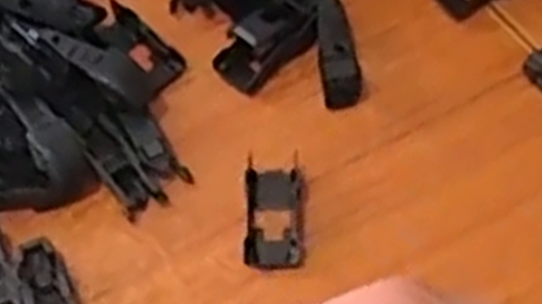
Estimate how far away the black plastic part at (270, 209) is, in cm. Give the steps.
Endpoints: (276, 168), (274, 271)
True span ≈ 4.4 cm
Span in pixels = √((276 - 274)² + (271 - 168)²) = 103 px
Focal length ≈ 1120 px
Distance from the camera = focal length × true span / span in pixels = 1120 × 4.4 / 103 = 47.8 cm
